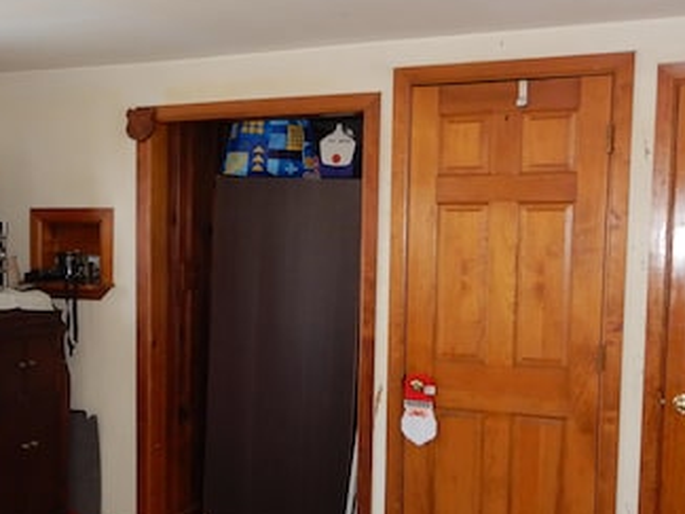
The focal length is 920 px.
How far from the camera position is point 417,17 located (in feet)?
11.3

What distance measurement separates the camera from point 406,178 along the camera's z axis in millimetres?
3817

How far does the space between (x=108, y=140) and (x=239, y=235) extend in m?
0.83

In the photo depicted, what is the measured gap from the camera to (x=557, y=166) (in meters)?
3.65

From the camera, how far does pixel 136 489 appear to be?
172 inches

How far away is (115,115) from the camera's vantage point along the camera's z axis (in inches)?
172

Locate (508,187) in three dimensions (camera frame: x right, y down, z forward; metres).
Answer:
(0.64, -0.27, 3.70)

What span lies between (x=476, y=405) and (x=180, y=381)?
164 cm

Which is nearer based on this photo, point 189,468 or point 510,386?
point 510,386

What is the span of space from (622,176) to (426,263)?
801 millimetres

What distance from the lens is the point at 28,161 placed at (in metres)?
4.52

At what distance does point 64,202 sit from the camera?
446cm

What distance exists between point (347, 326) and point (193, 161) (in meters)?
1.14

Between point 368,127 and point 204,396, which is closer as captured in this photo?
point 368,127

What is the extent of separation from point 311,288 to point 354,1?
1.82 meters

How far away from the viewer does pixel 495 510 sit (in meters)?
3.74

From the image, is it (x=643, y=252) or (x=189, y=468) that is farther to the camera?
(x=189, y=468)

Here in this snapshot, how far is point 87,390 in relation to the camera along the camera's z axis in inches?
176

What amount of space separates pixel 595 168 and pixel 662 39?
0.50 m

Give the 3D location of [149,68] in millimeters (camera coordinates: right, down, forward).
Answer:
(-903, -872, 4291)

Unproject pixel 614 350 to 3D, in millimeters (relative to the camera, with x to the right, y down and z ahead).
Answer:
(1011, 354, 3560)
